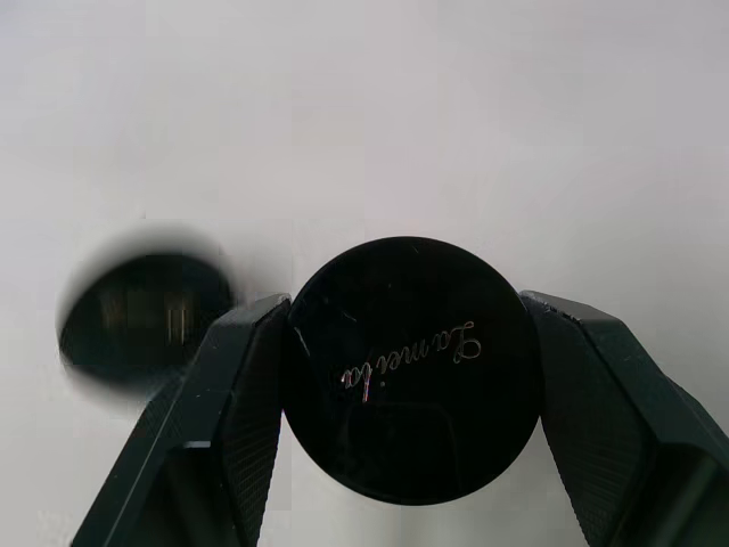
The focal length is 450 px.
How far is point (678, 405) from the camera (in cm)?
5.7
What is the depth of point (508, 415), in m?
0.079
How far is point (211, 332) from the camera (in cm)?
7.1
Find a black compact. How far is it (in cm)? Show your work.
Position in the image: (414, 386)
Edge pixels: (281, 370), (540, 370)
Span in pixels = 540 - 281 = 259 px
Real span: about 4.7 cm
Distance from the camera = focal length * real span / span in pixels = 450 * 4.7 / 259 = 8.2 cm
